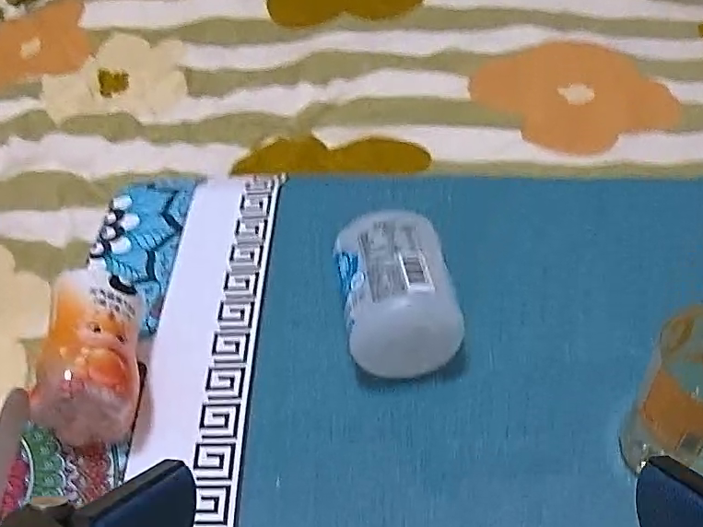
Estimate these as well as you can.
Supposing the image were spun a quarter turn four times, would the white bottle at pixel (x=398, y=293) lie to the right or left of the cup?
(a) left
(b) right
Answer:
(a) left
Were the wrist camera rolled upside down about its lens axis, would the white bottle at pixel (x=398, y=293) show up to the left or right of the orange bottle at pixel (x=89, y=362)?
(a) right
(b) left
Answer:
(b) left
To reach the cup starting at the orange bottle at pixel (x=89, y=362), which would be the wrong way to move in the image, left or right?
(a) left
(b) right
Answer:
(a) left
